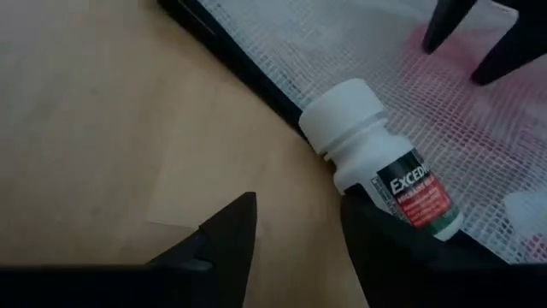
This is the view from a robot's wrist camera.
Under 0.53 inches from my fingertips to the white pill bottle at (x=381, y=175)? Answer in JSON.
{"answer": false}
